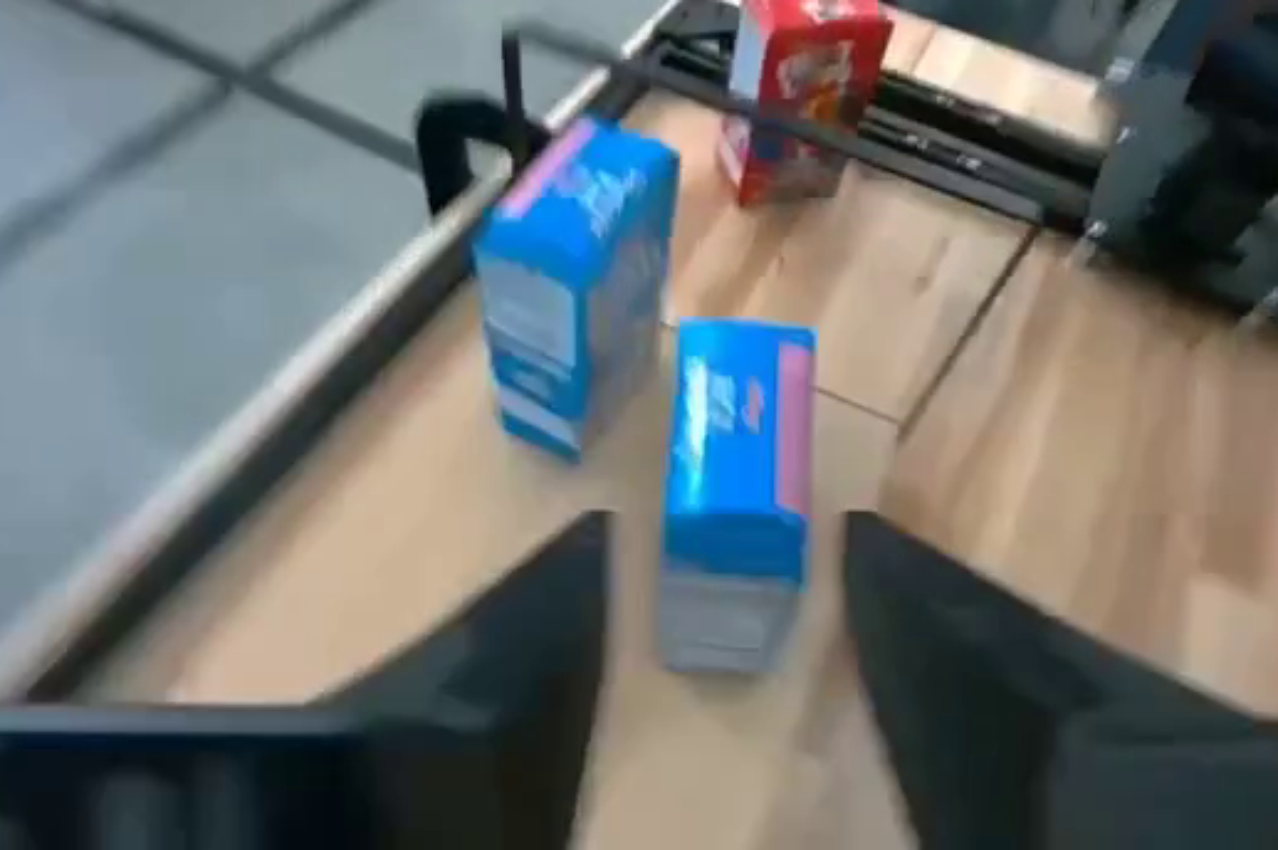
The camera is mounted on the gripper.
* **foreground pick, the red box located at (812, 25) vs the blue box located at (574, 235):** The blue box
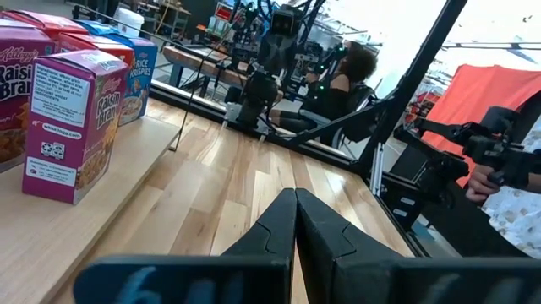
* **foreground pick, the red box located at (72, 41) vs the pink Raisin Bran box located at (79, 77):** The pink Raisin Bran box
